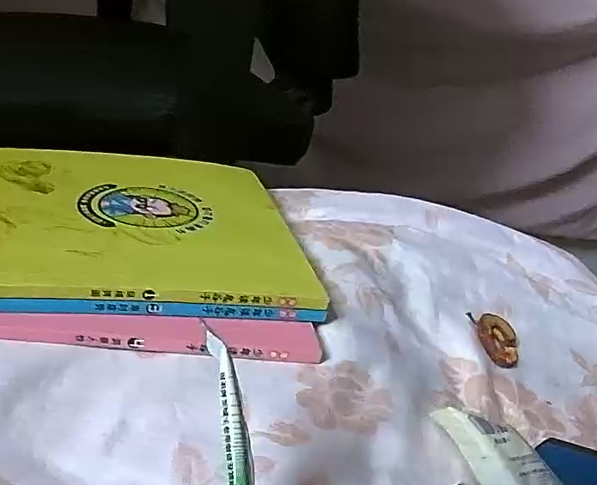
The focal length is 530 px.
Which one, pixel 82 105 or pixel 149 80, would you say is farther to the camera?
pixel 149 80

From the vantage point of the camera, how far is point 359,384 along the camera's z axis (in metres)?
0.186

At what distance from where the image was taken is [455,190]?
3.684ft

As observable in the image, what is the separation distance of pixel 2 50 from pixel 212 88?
0.287 m

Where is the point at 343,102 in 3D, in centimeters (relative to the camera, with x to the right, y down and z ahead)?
(8.8, -27.1, 99.0)

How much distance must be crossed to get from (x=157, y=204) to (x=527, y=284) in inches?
8.28

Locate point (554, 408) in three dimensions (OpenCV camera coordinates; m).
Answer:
(0.126, 0.072, 0.225)

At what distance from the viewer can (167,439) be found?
0.145 meters

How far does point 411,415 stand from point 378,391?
15 mm

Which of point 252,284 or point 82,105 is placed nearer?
point 252,284

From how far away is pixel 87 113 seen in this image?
0.399m

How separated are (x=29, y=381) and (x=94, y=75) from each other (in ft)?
1.295

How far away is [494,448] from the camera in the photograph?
0.556 ft

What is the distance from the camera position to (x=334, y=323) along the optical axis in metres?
0.212

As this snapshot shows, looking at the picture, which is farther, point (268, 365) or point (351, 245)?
point (351, 245)

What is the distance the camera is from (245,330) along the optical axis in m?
0.190

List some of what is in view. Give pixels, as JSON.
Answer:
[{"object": "thin green-and-white wrapper strip", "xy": [234, 421]}]

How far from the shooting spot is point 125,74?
48.5cm
